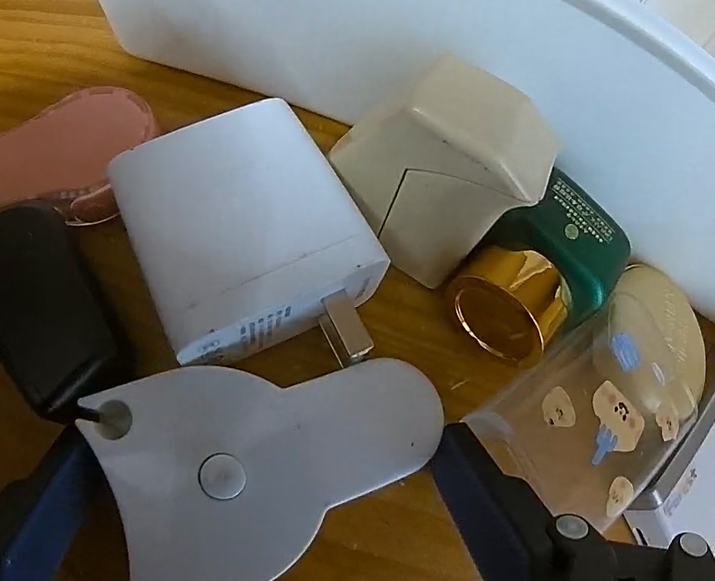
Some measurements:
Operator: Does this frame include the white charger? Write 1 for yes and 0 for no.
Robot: 1
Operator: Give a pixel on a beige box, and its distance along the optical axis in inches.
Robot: (456, 166), 3.8 inches
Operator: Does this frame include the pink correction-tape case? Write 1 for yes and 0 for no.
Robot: 1
